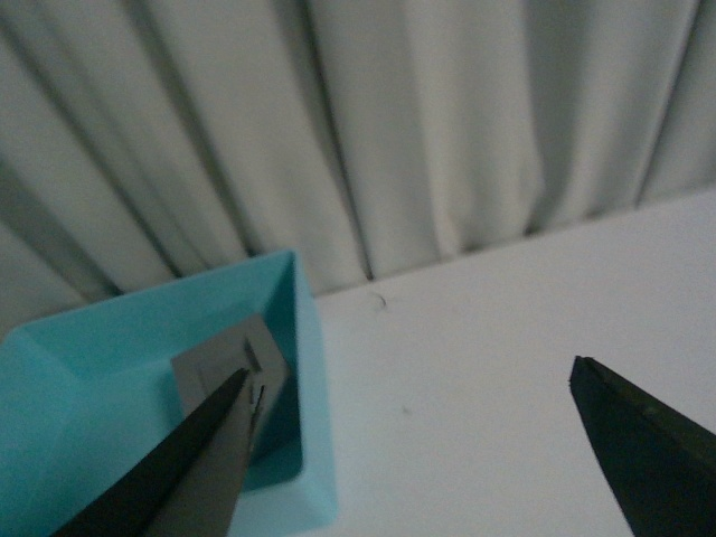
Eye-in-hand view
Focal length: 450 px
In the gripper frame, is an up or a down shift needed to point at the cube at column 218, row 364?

down

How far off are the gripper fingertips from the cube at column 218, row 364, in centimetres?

31.6

